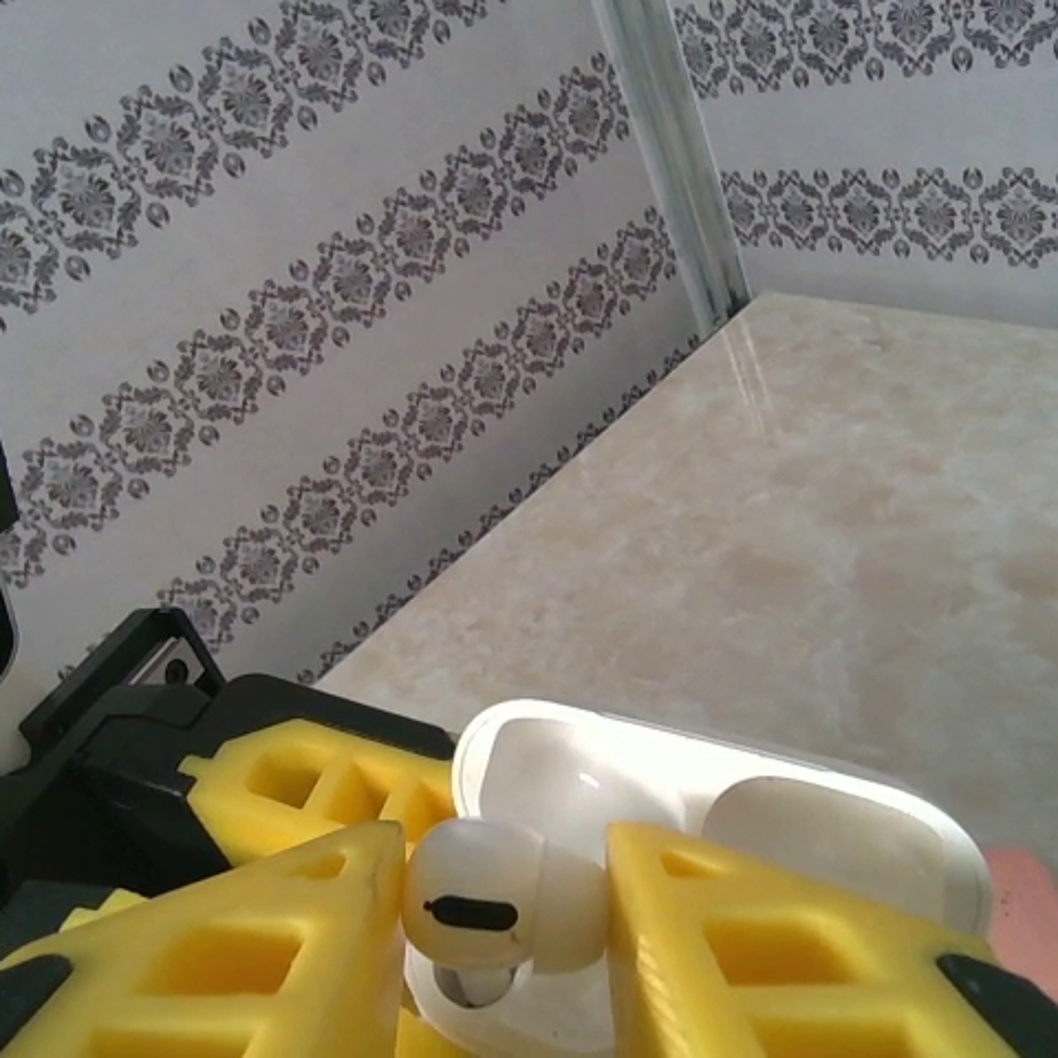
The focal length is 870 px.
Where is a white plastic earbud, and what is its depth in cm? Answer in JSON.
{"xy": [499, 898], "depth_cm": 8.2}
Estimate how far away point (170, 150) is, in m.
0.538
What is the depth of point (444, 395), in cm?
70.4
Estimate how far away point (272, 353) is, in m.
0.616
